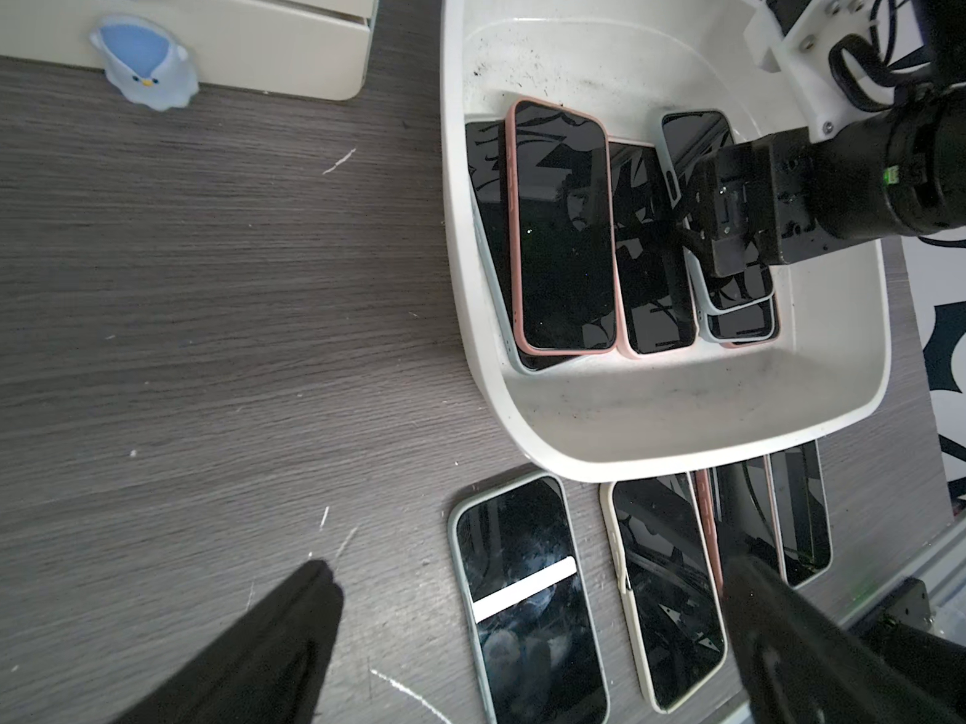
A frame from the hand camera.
Is the top phone at (559, 157) rightward of where the gripper currently is? -> yes
How far from the camera would you say the top phone at (559, 157) is? -> about 263 mm
Q: lateral offset of the pink case at (510, 122) from the end effector's fingertips. -> left by 7 mm
How far should the end effector advance along its axis to be level with the pink case at (510, 122)? -> about 219 mm
